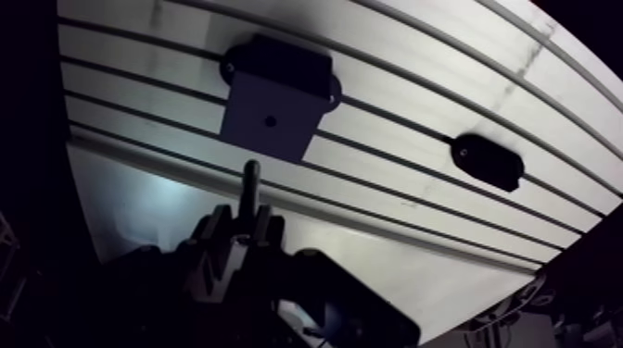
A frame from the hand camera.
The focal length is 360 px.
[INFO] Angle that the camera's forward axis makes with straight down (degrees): 46 deg
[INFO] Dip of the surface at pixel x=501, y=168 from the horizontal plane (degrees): 66 deg
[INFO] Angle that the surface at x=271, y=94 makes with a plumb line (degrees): 90 deg
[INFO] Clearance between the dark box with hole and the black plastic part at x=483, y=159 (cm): 13.4 centimetres
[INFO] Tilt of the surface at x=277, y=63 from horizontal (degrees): 90 deg
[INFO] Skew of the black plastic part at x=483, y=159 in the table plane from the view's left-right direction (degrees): 7 deg
